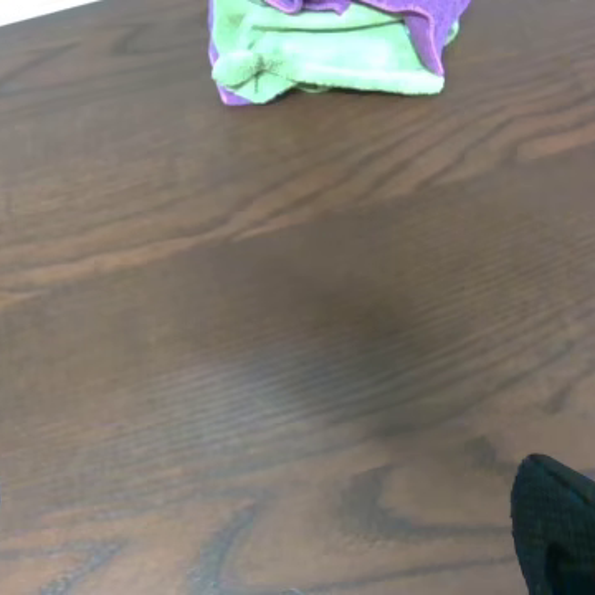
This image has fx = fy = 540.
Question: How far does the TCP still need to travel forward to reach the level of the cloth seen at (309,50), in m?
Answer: 0.382

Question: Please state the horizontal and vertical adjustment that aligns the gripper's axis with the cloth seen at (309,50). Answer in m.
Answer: right 0.045 and up 0.072

